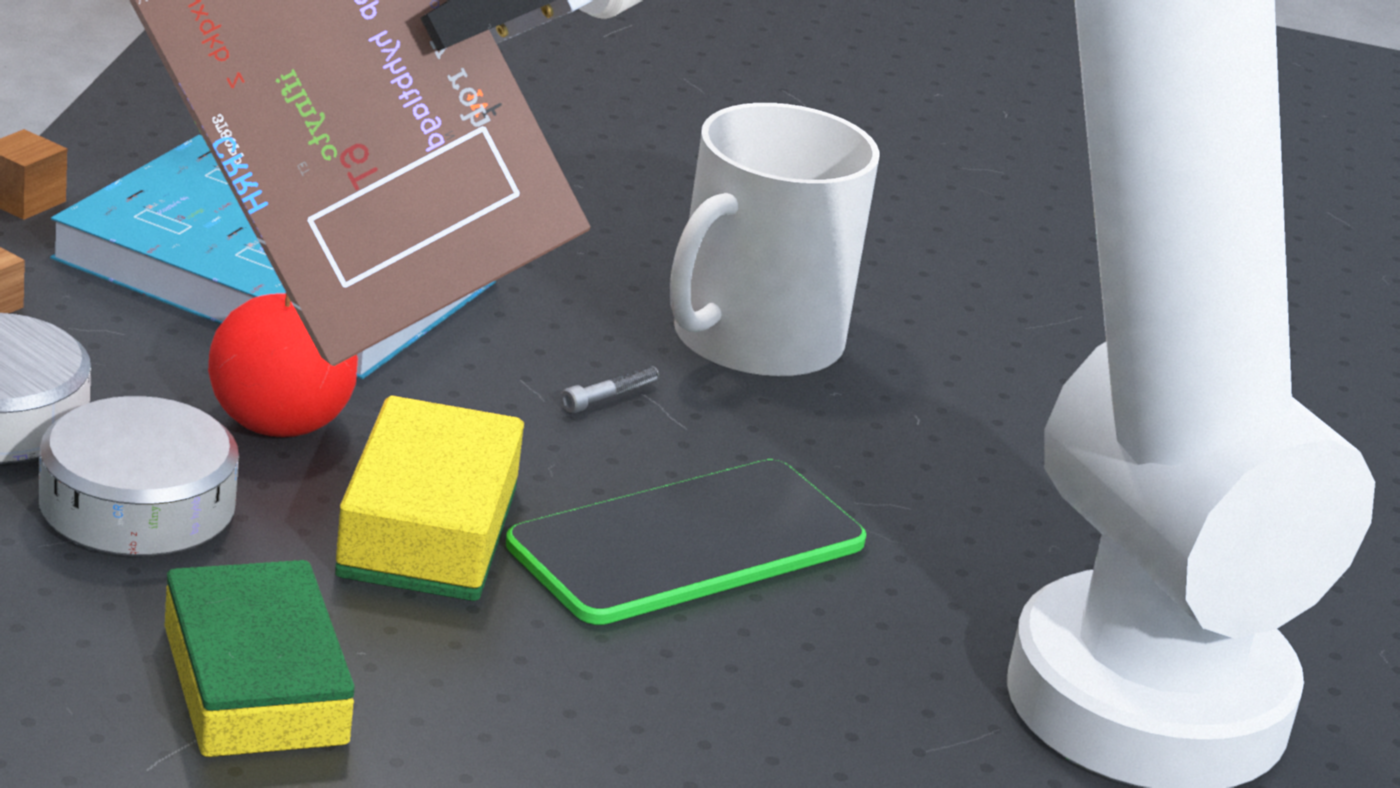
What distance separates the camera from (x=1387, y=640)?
4.425ft

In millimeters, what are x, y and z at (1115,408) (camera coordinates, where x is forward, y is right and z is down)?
(1183, 166, 6)

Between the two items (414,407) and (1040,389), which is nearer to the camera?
(414,407)

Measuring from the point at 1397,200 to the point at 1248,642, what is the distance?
603 mm

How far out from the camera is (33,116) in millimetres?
2981

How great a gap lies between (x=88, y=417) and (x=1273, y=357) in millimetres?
514

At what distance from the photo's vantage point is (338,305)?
904mm

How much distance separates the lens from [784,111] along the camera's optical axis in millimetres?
1505

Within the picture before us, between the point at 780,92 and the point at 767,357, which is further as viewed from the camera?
the point at 780,92

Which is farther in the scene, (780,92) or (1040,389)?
(780,92)

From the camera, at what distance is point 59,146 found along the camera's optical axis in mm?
1530

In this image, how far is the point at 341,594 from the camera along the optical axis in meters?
1.271

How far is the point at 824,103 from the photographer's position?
1778mm

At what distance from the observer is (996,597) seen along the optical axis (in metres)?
1.337

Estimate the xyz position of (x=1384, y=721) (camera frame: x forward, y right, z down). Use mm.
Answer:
(1292, 299, 143)

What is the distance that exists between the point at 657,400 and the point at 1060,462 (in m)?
0.279

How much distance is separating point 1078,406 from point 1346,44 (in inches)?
33.05
